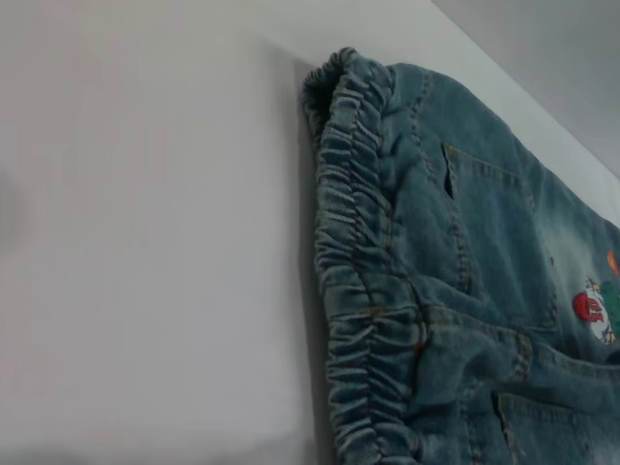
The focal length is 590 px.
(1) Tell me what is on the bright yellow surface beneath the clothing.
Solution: The surface is white, not yellow.
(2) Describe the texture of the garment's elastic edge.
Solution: It is bunched into many small, puckered ridges.
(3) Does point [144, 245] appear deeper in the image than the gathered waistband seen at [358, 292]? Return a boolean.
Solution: False
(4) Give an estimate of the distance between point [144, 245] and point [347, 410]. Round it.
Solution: 11 cm
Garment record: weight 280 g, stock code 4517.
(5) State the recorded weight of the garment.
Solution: The garment's recorded weight is 280 g.
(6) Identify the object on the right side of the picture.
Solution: It is a piece of denim clothing, seen from its back with patch pockets.
